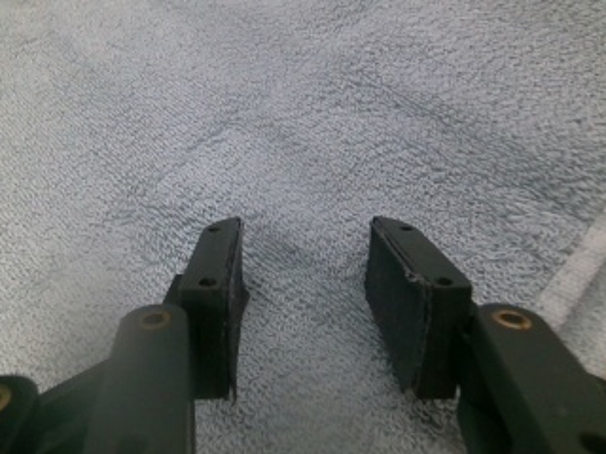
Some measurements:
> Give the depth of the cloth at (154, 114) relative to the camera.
16.4 centimeters.
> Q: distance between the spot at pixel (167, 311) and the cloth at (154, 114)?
11.9 centimeters.
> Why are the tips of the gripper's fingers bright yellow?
The tips of the gripper's fingers aren't yellow; they're black.
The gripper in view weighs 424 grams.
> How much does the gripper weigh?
The gripper weighs 424 grams.
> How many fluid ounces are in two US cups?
16 US fluid ounces
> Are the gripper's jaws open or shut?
Open
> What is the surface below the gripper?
A bluish-grey towel
